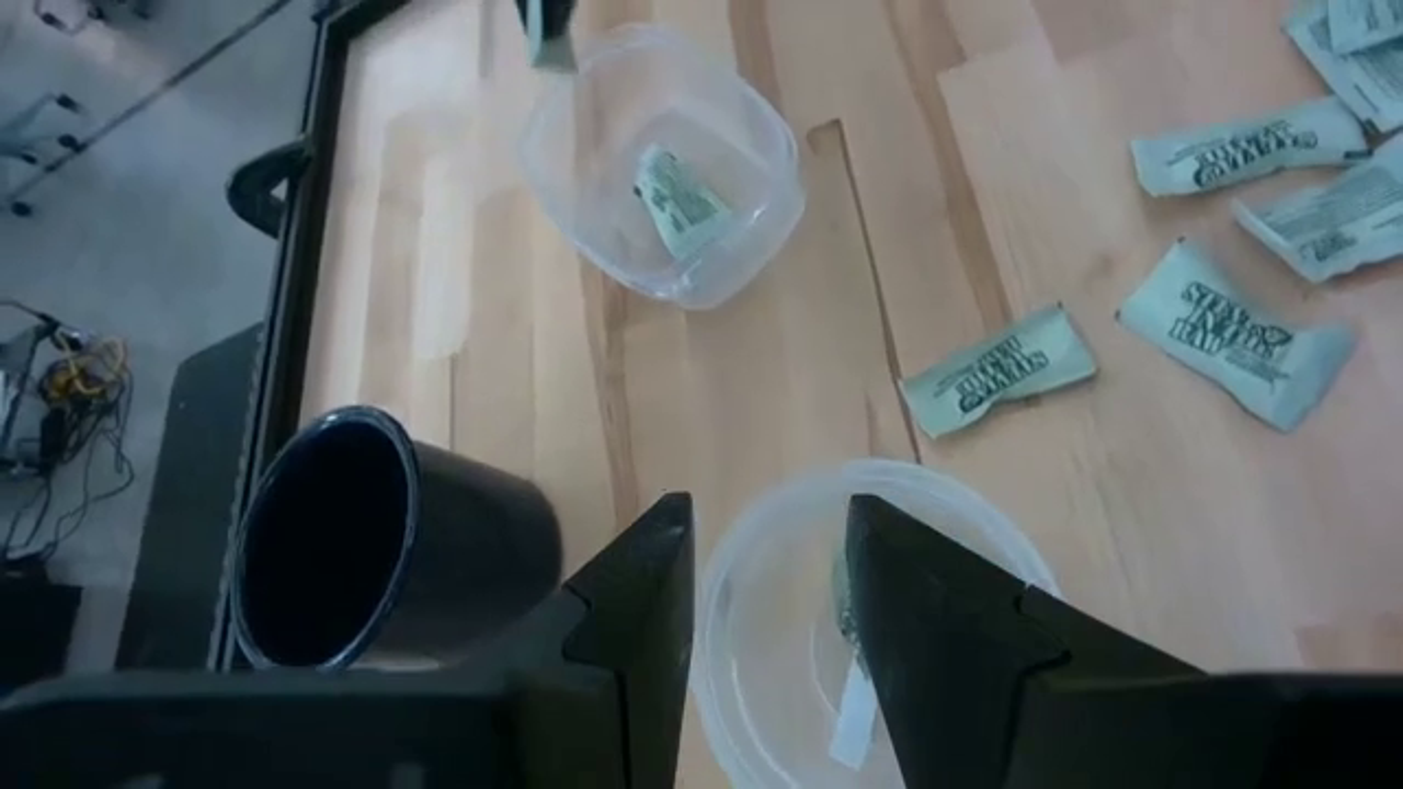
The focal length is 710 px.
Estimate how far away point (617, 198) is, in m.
0.365
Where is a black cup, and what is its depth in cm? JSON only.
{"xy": [386, 605], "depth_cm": 23.3}
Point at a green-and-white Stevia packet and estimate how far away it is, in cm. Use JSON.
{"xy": [689, 211], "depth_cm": 33.3}
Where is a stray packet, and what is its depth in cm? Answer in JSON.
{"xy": [1274, 362], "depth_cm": 21.0}
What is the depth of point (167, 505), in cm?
208.0
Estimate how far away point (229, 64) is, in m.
2.880
